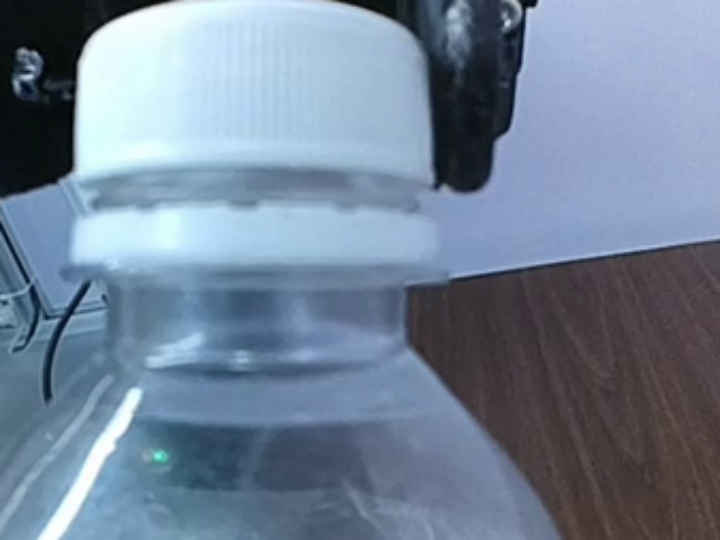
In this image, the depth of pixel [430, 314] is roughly 635 millimeters.
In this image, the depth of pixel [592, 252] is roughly 708 millimeters.
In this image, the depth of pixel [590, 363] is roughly 542 millimeters.
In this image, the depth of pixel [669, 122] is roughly 643 millimeters.
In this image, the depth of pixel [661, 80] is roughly 624 millimeters.
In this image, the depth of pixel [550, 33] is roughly 604 millimeters.
